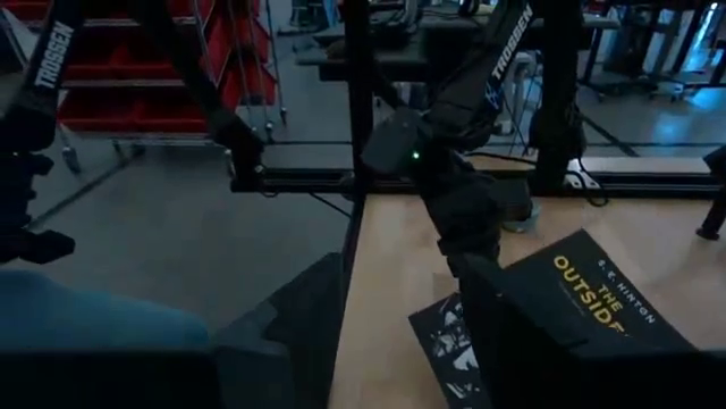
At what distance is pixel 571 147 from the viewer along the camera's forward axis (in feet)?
2.177

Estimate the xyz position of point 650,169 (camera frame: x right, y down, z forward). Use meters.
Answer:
(0.612, -0.079, 0.785)

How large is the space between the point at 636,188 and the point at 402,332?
57.8 cm

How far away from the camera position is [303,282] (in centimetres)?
8.5

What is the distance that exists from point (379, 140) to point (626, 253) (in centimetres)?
45.1

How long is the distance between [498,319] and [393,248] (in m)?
0.535

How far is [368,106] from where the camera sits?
676mm

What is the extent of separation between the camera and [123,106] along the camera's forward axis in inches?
97.47

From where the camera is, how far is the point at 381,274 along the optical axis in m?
0.557

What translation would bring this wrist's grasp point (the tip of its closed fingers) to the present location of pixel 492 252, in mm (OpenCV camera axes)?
(123, 30, 280)

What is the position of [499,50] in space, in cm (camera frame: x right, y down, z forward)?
(15.7, -18.4, 43.2)

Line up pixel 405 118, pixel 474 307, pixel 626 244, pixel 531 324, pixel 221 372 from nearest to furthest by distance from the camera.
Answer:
1. pixel 221 372
2. pixel 531 324
3. pixel 474 307
4. pixel 405 118
5. pixel 626 244

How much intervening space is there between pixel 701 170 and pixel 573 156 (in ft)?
1.103

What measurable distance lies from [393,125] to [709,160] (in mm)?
500

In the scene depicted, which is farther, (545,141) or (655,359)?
(545,141)

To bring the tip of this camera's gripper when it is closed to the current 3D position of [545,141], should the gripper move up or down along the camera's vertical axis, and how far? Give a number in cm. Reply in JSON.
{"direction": "up", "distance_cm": 13.6}

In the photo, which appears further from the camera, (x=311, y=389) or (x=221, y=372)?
(x=311, y=389)

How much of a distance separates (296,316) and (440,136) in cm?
36.6

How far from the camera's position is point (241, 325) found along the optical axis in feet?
0.214

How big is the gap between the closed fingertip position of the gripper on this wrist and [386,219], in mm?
570

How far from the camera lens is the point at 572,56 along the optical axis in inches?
21.83

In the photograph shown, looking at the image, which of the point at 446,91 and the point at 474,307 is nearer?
the point at 474,307

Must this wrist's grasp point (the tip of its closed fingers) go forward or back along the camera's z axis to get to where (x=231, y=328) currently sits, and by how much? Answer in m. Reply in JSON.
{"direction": "back", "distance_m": 0.045}

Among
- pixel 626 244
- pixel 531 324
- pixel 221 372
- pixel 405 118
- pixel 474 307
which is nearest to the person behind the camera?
pixel 221 372

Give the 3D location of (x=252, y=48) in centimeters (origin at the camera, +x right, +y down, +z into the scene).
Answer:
(-85.1, -117.9, 273.3)

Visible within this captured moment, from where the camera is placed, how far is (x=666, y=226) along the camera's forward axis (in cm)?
62.5

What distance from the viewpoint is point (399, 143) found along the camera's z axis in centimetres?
38.5
